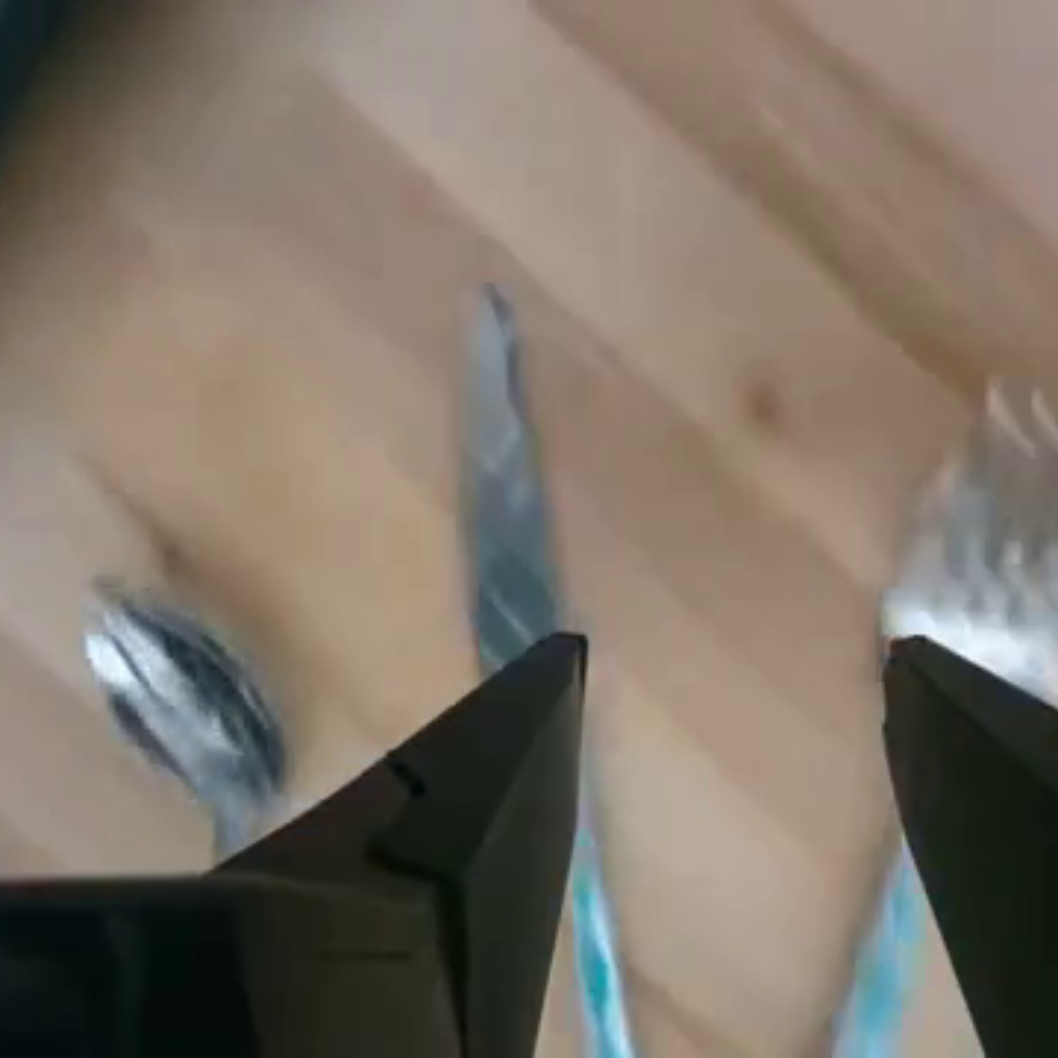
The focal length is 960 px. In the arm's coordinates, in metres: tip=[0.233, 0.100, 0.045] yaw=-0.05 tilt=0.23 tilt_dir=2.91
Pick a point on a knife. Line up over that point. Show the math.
Knife: at (504, 501)
Spot straight below the gripper: (803, 533)
Error right in the image ≈ -0.054 m
Error up in the image ≈ 0.003 m
Image right, in the arm's axes = (cos(yaw), sin(yaw)) = (cos(-0.05), sin(-0.05)) = (0.999, -0.050)
Image up, in the arm's axes = (-sin(yaw), cos(yaw)) = (0.050, 0.999)
Move = error right × image right + error up × image up = -0.054 × (0.999, -0.050) + 0.003 × (0.050, 0.999) = (-0.054, 0.006) m
Target = tip + move = (0.233, 0.100) + (-0.054, 0.006) = (0.179, 0.106) m
Distance to move = √((-0.054)² + 0.006²) = 0.054 m
Already lined up (within 0.02 m)? 0.054 ≥ 0.02, so no
